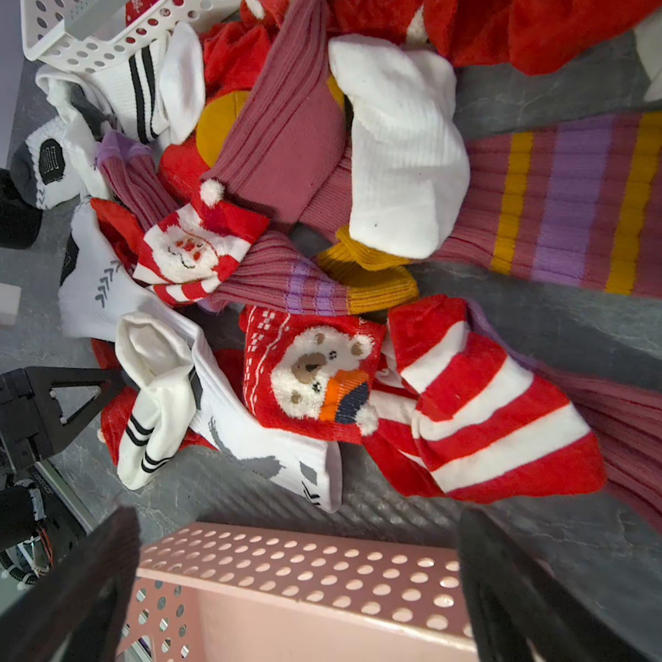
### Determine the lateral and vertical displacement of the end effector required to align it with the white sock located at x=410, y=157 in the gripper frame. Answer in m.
Shift 0.062 m to the right and 0.072 m up.

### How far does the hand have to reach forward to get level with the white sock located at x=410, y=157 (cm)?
Approx. 15.5 cm.

